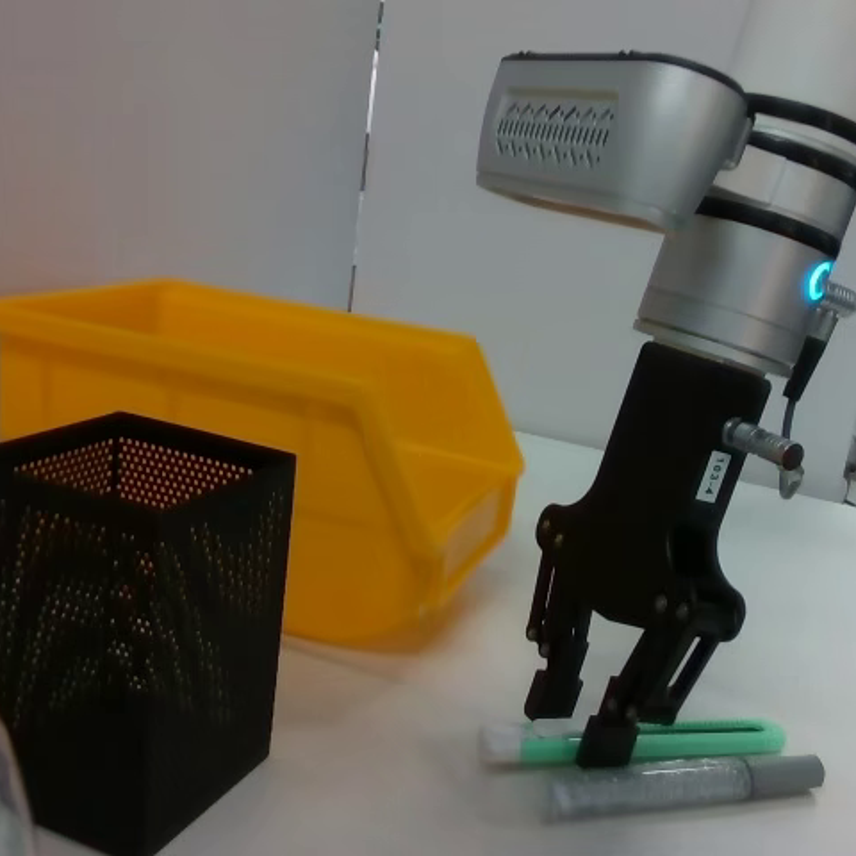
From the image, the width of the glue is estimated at 17 mm.
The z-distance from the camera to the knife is 424 mm.
